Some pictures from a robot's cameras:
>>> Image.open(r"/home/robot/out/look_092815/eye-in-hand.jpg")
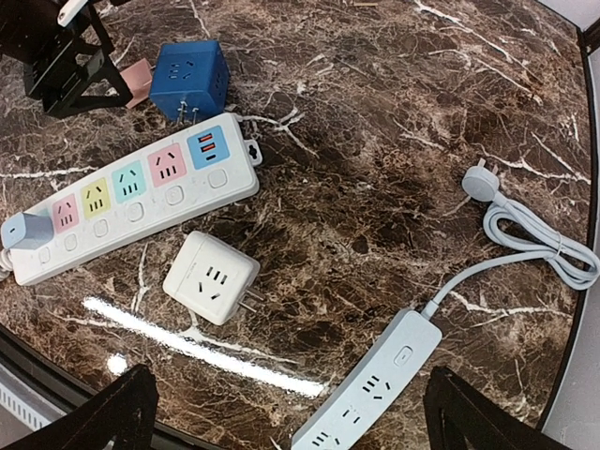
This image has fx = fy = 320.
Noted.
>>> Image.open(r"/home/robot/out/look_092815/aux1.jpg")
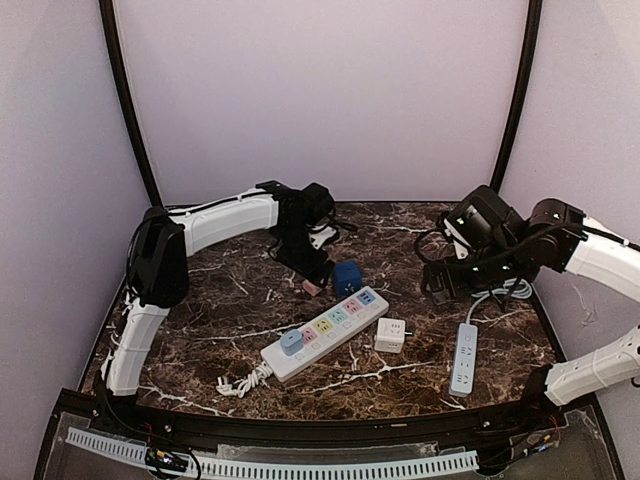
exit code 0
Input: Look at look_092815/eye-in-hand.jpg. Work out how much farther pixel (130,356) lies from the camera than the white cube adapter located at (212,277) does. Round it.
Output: 5cm
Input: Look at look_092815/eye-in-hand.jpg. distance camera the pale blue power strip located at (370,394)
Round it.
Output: 25cm
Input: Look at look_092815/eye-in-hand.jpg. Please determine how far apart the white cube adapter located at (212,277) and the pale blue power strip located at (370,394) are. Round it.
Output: 17cm
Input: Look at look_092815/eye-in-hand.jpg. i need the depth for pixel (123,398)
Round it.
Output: 7cm
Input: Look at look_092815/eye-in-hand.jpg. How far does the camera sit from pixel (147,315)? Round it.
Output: 29cm
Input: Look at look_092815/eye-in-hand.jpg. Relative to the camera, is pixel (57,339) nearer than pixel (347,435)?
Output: no
